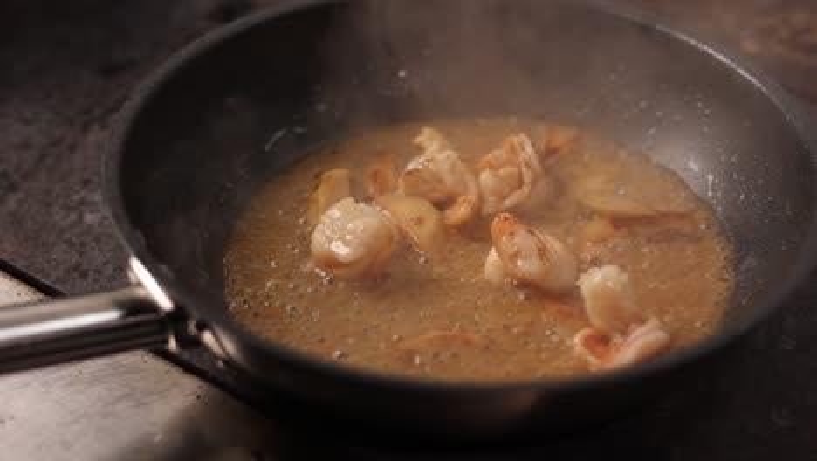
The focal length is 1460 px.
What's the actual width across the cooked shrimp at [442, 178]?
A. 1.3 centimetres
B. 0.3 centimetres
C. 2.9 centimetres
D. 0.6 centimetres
C
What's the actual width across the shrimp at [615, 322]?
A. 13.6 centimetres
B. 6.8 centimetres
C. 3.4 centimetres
C
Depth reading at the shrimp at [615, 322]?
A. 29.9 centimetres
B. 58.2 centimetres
B
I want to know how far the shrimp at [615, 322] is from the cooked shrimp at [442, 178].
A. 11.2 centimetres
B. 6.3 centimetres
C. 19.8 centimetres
A
